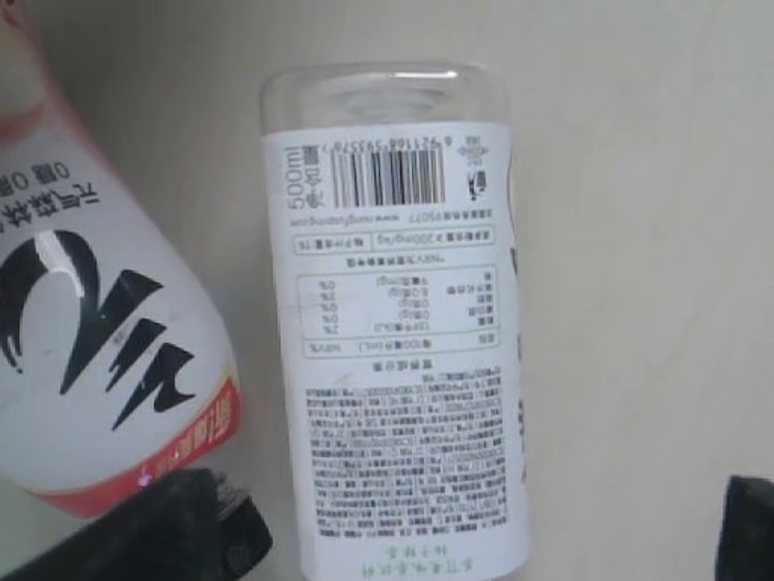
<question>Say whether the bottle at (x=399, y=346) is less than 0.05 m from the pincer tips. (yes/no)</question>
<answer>no</answer>
